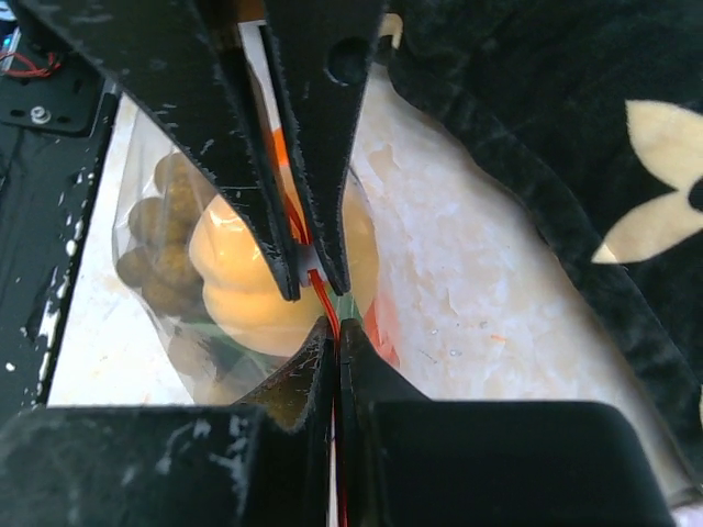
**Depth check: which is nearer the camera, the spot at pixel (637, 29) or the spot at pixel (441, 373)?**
It looks like the spot at pixel (637, 29) is nearer.

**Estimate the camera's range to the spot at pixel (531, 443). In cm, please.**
About 3 cm.

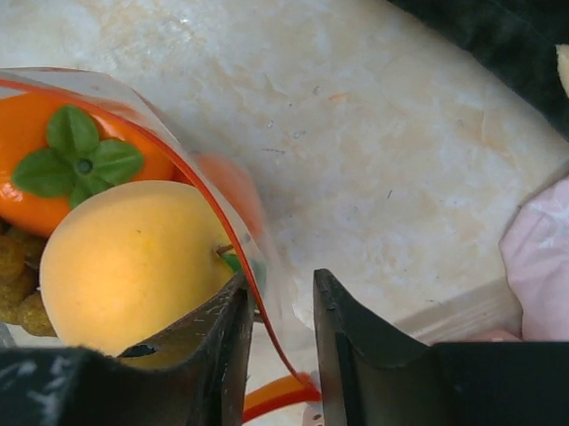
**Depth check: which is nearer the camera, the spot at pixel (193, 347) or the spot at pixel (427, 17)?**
It looks like the spot at pixel (193, 347) is nearer.

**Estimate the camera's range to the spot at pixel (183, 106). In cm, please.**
About 33 cm.

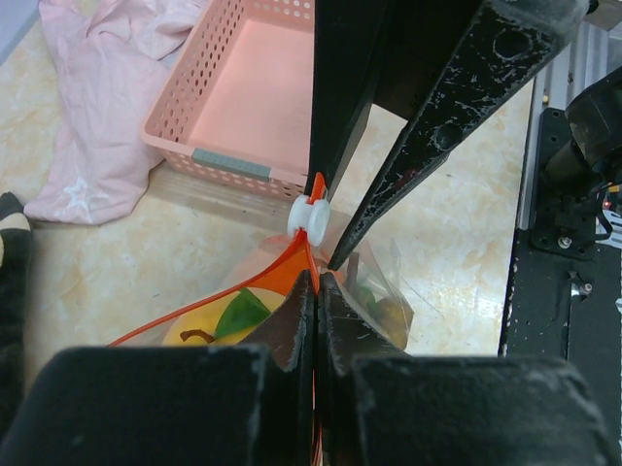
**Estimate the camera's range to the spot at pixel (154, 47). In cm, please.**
About 45 cm.

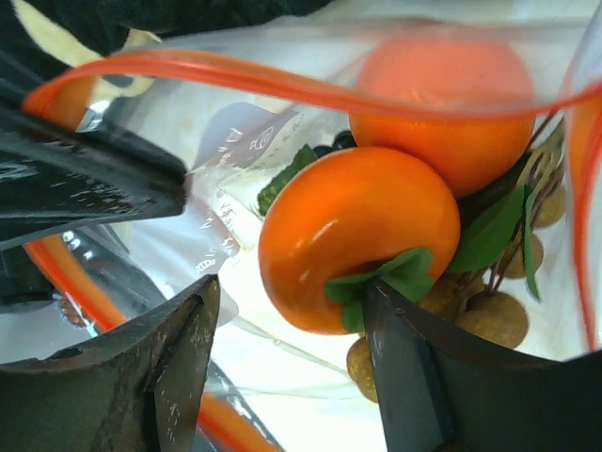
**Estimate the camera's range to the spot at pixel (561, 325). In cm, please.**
About 25 cm.

